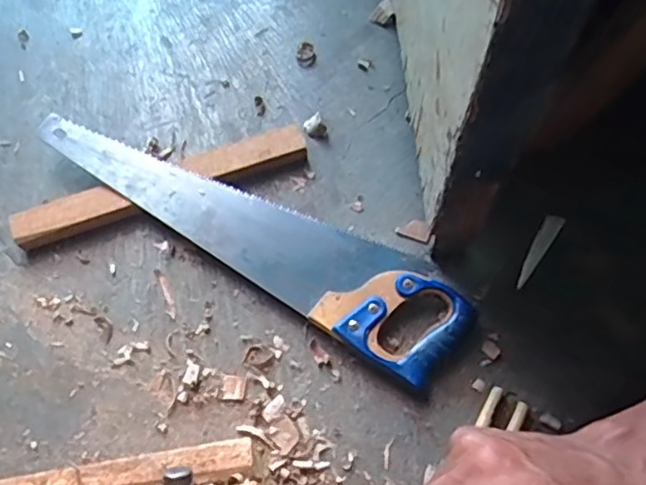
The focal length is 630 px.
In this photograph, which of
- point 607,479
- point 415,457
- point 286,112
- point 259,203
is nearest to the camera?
point 607,479

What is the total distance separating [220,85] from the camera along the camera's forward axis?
72.9 cm

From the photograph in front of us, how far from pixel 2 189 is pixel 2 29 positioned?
0.698 ft

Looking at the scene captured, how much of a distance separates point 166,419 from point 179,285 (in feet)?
0.430

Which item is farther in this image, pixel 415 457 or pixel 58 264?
pixel 58 264

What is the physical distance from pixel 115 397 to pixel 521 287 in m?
0.414

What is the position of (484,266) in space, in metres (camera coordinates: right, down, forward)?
(0.166, 0.024, 0.652)

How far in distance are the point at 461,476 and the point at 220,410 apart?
1.199 feet

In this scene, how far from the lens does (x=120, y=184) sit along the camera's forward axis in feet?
2.131

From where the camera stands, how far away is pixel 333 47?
2.437 ft

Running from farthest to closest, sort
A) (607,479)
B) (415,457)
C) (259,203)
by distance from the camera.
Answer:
1. (259,203)
2. (415,457)
3. (607,479)

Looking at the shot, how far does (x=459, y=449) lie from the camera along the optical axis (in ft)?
0.971

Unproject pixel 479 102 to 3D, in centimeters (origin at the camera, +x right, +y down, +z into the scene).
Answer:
(10.3, -9.2, 41.8)

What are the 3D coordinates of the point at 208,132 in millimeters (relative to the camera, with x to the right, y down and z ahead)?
(-128, -123, 710)

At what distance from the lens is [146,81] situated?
28.70 inches

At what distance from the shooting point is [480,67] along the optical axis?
389 millimetres

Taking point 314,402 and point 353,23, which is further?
point 353,23

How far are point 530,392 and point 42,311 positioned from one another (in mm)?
483

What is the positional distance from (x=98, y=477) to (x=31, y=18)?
54.7 cm

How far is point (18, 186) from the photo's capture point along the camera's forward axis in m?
0.681

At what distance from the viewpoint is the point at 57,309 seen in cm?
63.0

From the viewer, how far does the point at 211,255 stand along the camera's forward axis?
2.094 ft
